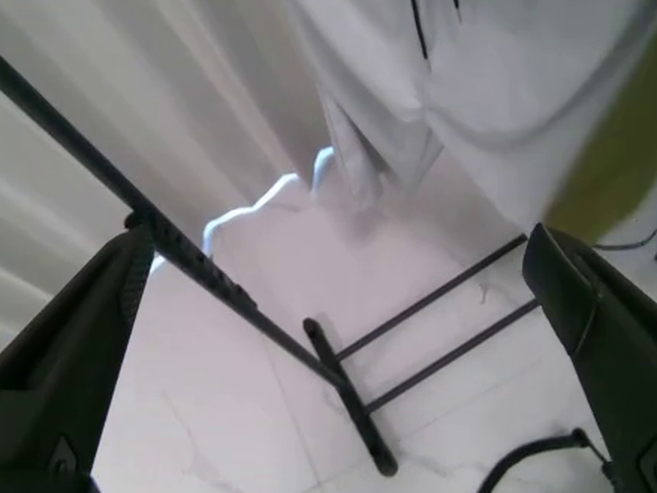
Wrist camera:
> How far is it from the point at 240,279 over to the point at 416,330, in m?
0.55 m
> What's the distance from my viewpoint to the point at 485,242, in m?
1.22 m
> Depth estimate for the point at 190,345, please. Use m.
1.36 m
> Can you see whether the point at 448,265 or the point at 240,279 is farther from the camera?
the point at 240,279
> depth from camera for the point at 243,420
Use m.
1.19 m
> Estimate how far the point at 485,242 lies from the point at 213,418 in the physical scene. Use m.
0.82 m
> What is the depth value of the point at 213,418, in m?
1.22 m
